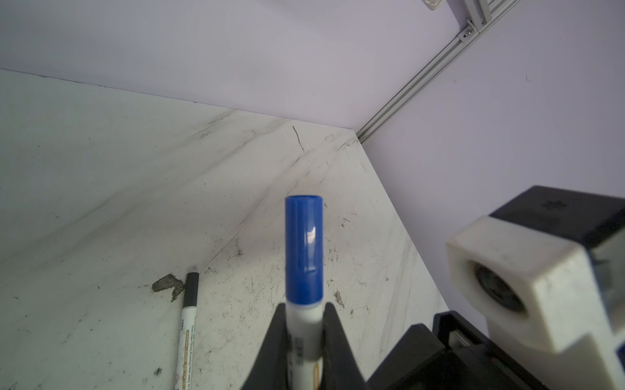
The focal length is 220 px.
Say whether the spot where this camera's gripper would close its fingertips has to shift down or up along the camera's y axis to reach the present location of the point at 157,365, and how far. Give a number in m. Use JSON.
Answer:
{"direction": "down", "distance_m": 0.106}

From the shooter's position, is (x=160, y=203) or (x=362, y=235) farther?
(x=362, y=235)

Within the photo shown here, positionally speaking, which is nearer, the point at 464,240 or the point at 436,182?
the point at 464,240

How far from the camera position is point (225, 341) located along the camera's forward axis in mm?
252

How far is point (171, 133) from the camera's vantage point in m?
0.331

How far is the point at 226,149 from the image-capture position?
37.9cm

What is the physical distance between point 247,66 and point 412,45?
38.8cm

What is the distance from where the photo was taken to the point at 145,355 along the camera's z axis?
0.211 meters

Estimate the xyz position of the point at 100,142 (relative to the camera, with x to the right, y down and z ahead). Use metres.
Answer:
(-0.254, -0.057, 0.270)

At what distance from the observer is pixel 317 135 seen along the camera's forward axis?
1.887ft

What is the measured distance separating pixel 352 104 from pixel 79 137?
545mm

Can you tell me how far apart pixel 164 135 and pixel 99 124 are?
2.75 inches

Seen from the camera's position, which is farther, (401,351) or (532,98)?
(532,98)

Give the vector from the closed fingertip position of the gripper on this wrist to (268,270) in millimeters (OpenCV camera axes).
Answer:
(-56, 57, 229)

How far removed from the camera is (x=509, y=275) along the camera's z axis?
0.221 ft

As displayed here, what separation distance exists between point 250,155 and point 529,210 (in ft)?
1.250

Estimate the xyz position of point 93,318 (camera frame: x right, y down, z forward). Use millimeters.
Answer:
(-196, 109, 202)

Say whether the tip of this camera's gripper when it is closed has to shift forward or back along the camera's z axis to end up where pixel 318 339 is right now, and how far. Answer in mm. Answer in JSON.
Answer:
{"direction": "back", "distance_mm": 22}

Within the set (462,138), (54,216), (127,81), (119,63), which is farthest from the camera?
(462,138)

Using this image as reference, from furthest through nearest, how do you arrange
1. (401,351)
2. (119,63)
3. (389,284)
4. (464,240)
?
(389,284) → (119,63) → (401,351) → (464,240)

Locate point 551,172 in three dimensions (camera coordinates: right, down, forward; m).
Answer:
(0.518, -0.039, 0.465)

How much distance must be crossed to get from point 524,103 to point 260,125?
0.580 m

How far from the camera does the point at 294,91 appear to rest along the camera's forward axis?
470mm

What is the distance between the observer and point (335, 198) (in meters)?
0.498

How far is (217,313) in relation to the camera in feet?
0.855

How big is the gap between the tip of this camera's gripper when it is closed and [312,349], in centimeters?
2.5

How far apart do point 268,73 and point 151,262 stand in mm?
335
